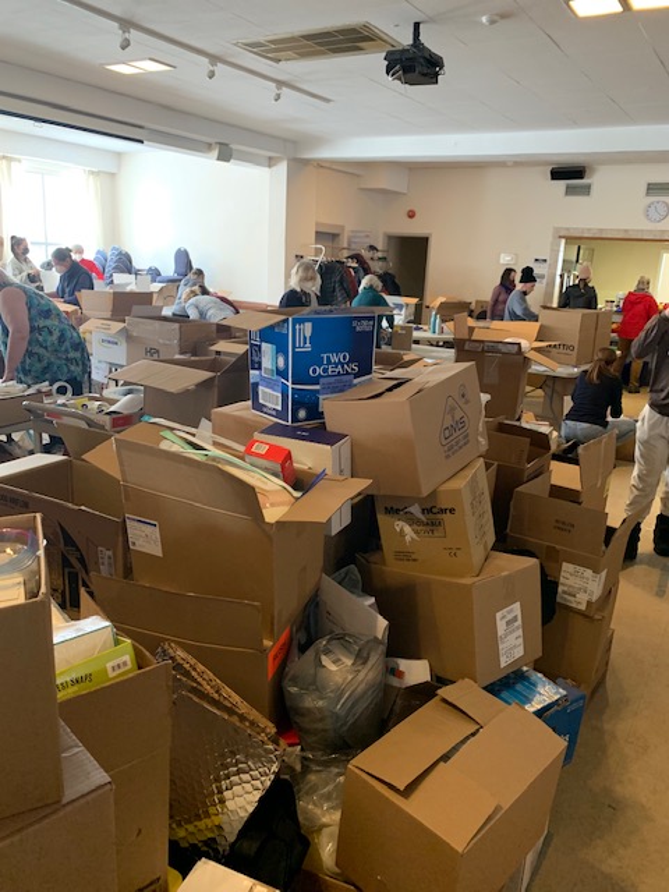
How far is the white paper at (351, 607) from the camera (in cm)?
178.9
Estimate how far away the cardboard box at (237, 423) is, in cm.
216.4
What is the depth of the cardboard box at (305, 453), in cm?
186.2
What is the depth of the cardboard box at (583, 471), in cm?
285.0
